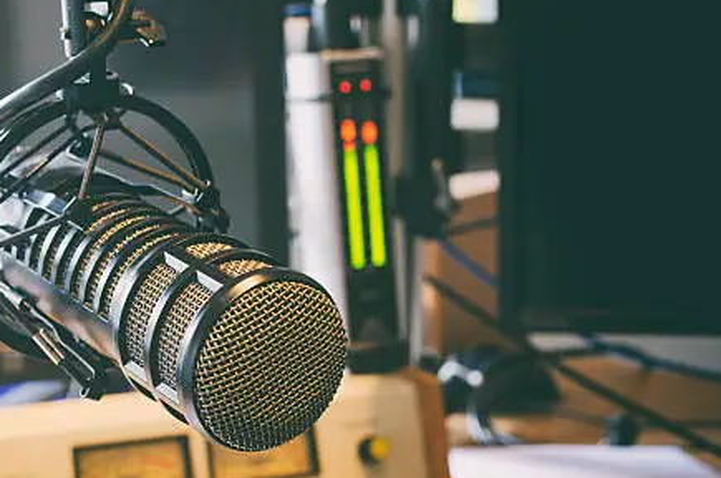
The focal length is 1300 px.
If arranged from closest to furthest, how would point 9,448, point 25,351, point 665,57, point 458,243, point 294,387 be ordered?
point 294,387
point 25,351
point 9,448
point 665,57
point 458,243

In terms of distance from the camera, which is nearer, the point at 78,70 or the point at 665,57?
the point at 78,70

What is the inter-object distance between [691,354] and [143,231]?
123 cm

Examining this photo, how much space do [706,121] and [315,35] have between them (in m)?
0.41

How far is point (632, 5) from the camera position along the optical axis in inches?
52.8

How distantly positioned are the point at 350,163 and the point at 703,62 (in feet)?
1.22

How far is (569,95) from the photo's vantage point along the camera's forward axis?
1.37 m

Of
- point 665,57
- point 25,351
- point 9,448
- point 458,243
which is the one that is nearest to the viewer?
point 25,351

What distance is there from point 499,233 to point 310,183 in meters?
0.21

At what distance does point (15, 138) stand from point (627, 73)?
0.90 m

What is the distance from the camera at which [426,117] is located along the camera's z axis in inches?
56.6

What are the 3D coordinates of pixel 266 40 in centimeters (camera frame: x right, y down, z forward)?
(-10, -21, 134)

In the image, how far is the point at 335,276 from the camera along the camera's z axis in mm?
1343

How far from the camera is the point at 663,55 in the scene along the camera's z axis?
1340 mm

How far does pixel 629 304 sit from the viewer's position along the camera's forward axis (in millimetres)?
1371

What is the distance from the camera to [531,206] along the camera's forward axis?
1.38 m

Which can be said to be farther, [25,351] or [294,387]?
[25,351]

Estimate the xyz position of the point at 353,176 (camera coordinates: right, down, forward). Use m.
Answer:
(-0.01, -0.06, 1.33)

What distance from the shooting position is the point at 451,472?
140 cm

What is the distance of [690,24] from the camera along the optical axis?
1.33 meters

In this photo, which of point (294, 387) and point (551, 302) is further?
point (551, 302)

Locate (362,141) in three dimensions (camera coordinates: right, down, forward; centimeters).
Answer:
(0, -10, 134)

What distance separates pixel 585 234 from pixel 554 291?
0.22 ft
